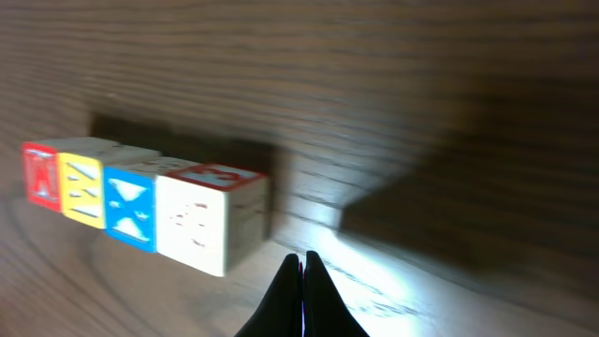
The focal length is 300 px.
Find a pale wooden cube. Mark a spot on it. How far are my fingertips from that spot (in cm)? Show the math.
Where the fingertips would meet: pixel (296, 278), depth ≈ 9.5 cm
Pale wooden cube: pixel (211, 195), depth ≈ 9.7 cm
Forward = object depth − fingertip depth = 9.7 − 9.5 = 0.2 cm
Right of the fingertips ≈ -2.7 cm
Down from the fingertips ≈ -2.6 cm
Total distance = √(forward² + right² + down²) = √(0.2² + (-2.7)² + (-2.6)²) = 3.8 cm
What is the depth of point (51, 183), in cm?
13.7
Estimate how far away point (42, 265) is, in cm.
22.1
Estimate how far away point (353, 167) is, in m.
0.105
